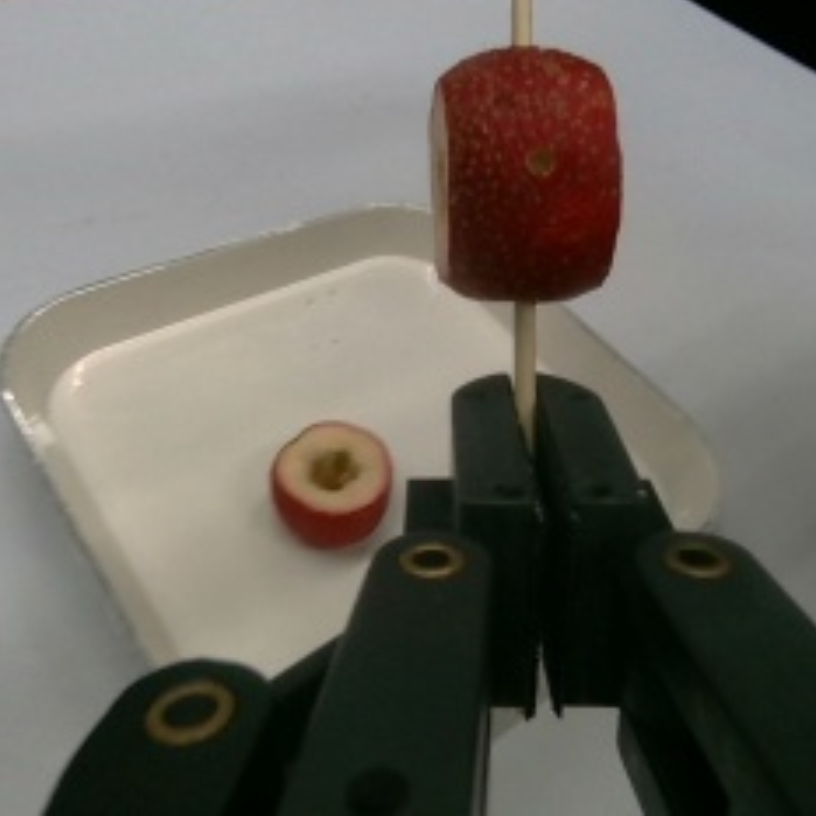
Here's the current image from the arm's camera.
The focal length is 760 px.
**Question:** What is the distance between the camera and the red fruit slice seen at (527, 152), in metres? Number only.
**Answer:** 0.085

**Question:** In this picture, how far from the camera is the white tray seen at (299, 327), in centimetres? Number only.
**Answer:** 23.6

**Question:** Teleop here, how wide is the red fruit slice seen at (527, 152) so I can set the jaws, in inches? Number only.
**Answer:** 0.9

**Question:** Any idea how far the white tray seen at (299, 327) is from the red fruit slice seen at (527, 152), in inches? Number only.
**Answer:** 6.3

